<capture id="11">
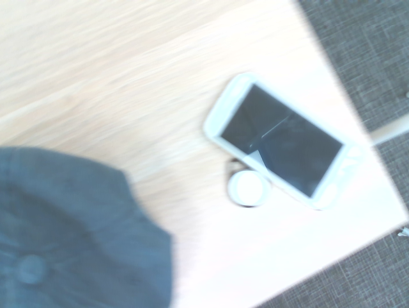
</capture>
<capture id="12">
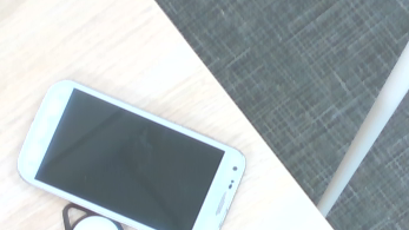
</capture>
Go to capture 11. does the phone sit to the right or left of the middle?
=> Right.
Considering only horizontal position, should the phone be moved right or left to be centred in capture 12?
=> Right.
